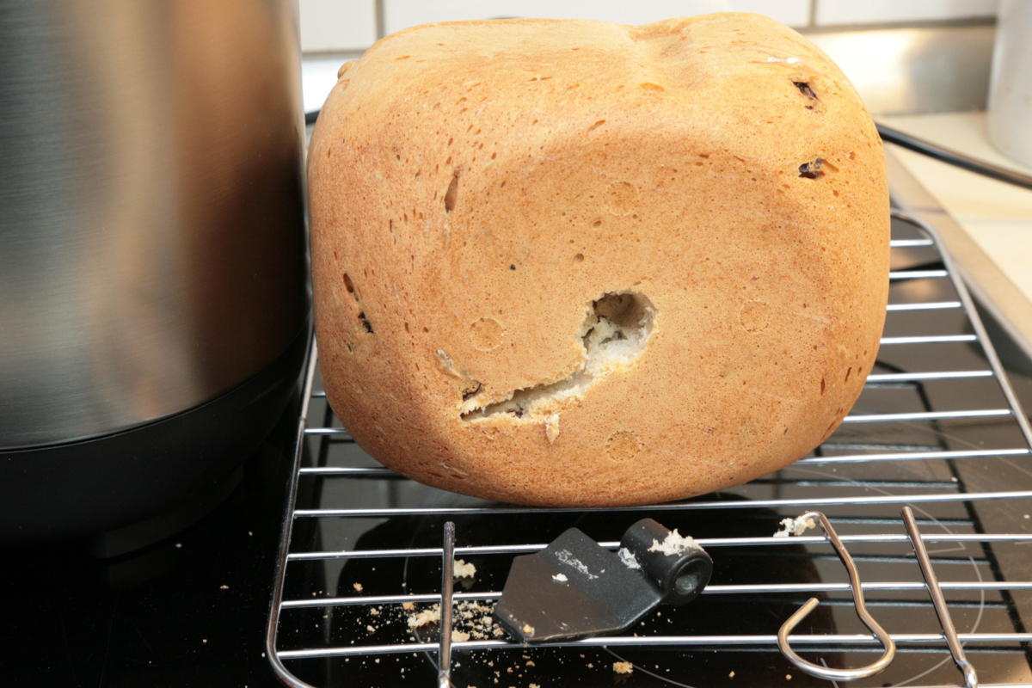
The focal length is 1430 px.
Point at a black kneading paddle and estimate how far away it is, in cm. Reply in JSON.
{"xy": [598, 585], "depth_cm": 41.0}
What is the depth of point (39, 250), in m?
0.382
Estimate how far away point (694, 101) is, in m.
0.412
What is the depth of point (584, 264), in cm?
42.2
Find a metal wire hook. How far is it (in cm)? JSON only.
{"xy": [860, 613], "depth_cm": 39.8}
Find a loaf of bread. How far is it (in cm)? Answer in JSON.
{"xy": [598, 253], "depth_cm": 42.2}
